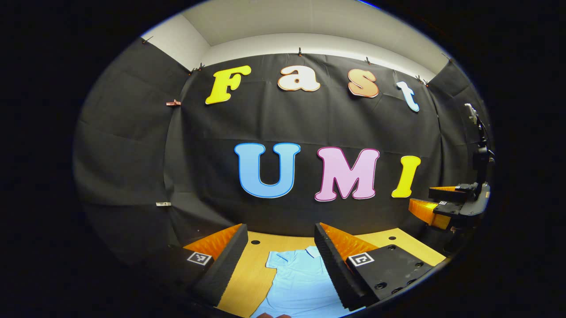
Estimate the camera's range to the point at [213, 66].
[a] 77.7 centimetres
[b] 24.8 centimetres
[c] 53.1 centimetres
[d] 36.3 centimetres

a

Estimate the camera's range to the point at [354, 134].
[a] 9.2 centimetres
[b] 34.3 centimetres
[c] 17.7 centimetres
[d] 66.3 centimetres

d

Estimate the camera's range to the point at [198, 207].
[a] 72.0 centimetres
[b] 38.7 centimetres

a

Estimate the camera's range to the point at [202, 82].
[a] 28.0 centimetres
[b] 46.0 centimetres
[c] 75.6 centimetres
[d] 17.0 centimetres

c

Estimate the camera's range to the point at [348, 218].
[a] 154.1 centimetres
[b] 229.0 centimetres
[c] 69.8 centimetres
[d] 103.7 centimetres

c

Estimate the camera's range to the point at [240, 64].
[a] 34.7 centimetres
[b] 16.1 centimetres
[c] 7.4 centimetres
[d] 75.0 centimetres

d

